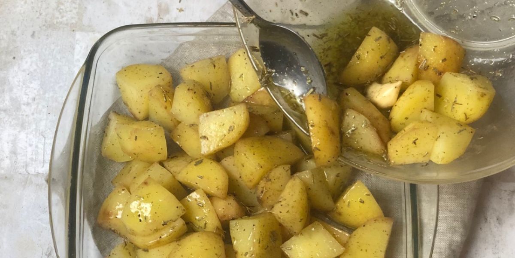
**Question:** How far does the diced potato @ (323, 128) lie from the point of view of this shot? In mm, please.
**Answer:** 370mm

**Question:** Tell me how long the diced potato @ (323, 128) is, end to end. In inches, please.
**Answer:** 1.7in

